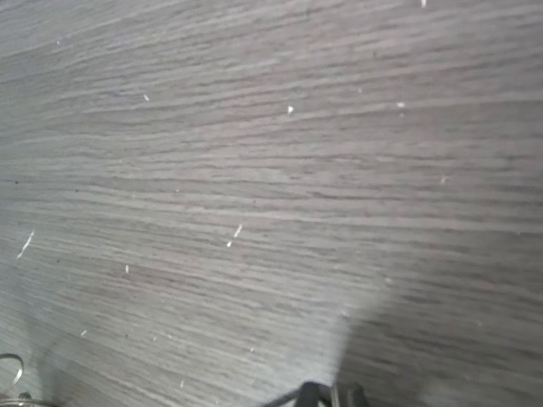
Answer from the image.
Prompt: Give an estimate of the distance between the point at (286,352) and the point at (189,189). Measure in mm. Answer in JSON.
Response: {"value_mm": 61}

Prompt: Give an estimate of the distance between the point at (63,185) and the point at (42,148). Measure in mm. Answer in JSON.
Response: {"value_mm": 24}

Prompt: Give an estimate of the distance between the point at (512,229) and the point at (328,27). Measure in mm. Answer in JSON.
Response: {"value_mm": 68}

Prompt: How far from the camera would you say the point at (328,27) is in mm? Answer in JSON.
Response: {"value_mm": 100}

Prompt: Give the depth of the point at (286,352) relative to the camera. Measure in mm. Answer in JSON.
Response: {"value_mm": 113}

Prompt: For this image, determine the depth of the point at (42,148). Measure in mm. Answer in JSON.
Response: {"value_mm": 197}

Prompt: How far does the point at (63,185) lie from the point of view of this shot in mm? Answer in JSON.
Response: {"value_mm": 187}

